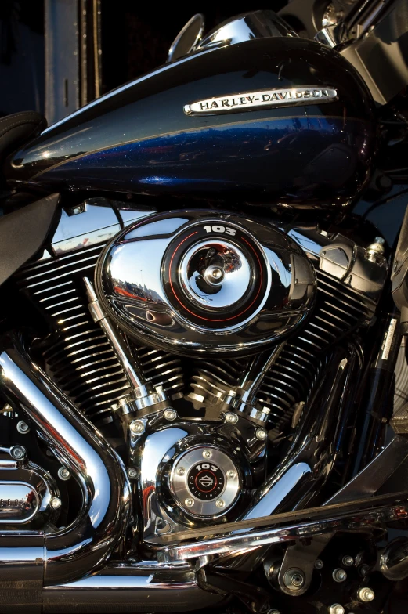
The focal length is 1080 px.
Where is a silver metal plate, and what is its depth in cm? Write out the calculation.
Pixel: (262, 99)
Edges: (184, 109), (336, 92)
Size in the image = √((336 - 184)² + (109 - 92)²) = 153 px
Actual size ≈ 19.3 cm
Distance = focal length · actual size / size in the image = 1080 · 19.3 / 153 = 136.2 cm
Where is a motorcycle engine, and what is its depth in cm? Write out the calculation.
Pixel: (196, 343)
Edges: (71, 396), (384, 258)
Size in the image = √((384 - 71)² + (396 - 258)²) = 342 px
Actual size ≈ 43.4 cm
Distance = focal length · actual size / size in the image = 1080 · 43.4 / 342 = 137.1 cm
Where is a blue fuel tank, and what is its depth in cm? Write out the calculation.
Pixel: (218, 131)
Edges: (9, 162), (372, 115)
Size in the image = √((372 - 9)² + (162 - 115)²) = 366 px
Actual size ≈ 46.5 cm
Distance = focal length · actual size / size in the image = 1080 · 46.5 / 366 = 137.2 cm
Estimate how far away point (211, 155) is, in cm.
136.6
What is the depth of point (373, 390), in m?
1.450
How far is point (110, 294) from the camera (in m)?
1.336
